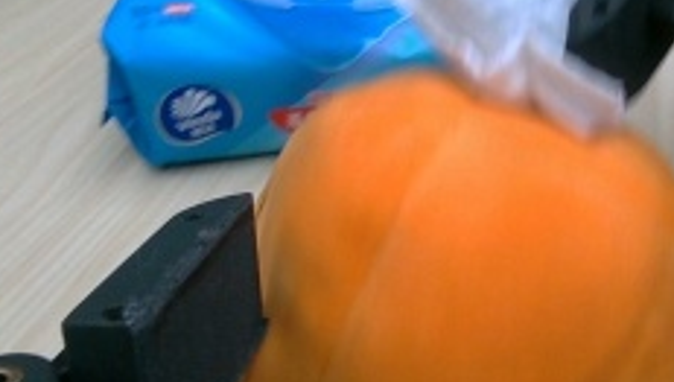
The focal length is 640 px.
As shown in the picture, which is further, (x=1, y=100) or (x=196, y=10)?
(x=1, y=100)

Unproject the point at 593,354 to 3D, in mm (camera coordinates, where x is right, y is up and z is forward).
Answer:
(39, -25, 91)

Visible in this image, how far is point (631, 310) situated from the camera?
0.303 feet

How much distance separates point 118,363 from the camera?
0.216ft

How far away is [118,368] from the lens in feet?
0.216

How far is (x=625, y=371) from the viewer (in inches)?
3.63

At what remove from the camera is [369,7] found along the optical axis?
11.30 inches

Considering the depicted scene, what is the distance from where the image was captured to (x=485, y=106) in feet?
0.351

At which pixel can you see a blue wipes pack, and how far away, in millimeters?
(255,45), 277 millimeters

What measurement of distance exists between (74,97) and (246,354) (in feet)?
1.052

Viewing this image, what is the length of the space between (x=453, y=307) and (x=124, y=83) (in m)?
0.231

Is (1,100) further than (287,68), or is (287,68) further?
(1,100)

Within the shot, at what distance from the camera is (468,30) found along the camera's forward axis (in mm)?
109

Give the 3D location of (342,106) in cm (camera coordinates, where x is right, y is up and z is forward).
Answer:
(0.1, 1.3, 10.0)

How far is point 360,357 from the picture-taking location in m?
0.096

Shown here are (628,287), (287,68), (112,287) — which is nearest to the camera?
(112,287)

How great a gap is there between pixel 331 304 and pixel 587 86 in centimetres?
5.4

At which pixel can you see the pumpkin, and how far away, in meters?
(474, 322), 0.091 meters

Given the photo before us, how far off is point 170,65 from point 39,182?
95 millimetres
